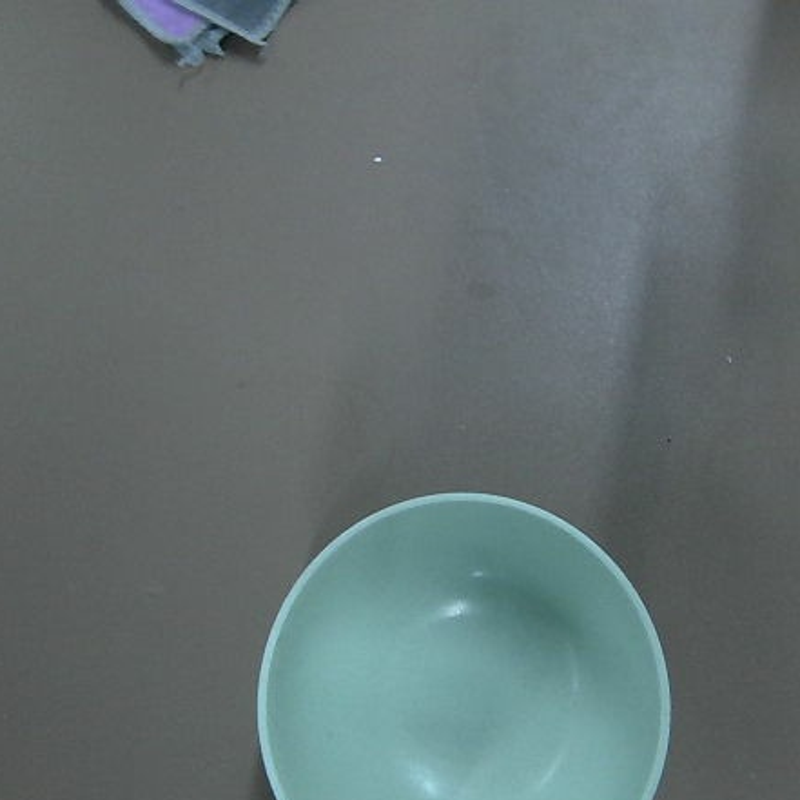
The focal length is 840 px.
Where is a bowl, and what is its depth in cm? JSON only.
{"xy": [463, 702], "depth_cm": 32.4}
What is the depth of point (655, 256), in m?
0.37
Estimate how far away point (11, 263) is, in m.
0.39
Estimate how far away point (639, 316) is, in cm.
36.4
